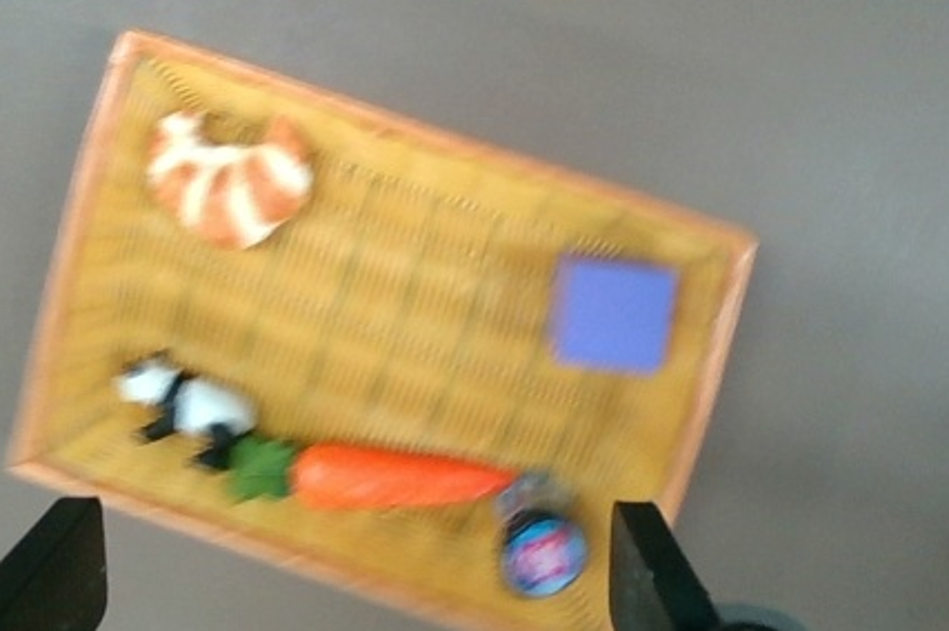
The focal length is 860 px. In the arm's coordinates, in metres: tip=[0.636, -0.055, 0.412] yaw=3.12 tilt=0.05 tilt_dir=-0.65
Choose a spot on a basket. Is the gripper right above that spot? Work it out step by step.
Basket: pixel (387, 323)
Going straight down, the gripper lands at: (423, 284)
Offset right in the image ~ -0.024 m
Offset up in the image ~ -0.026 m
Image right, in the arm's axes = (cos(yaw), sin(yaw)) = (cos(3.12), sin(3.12)) = (-1.000, 0.022)
Image up, in the arm's axes = (-sin(yaw), cos(yaw)) = (-0.022, -1.000)
Move = offset right * image right + offset up * image up = -0.024 * (-1.000, 0.022) + (-0.026) * (-0.022, -1.000) = (0.025, 0.025) m
New position = tip + move = (0.636, -0.055) + (0.025, 0.025) = (0.661, -0.030) m
Length of the move = sqrt(0.025**2 + 0.025**2) = 0.035 m
Lined up (within 0.02 m)? 0.035 >= 0.02, so no
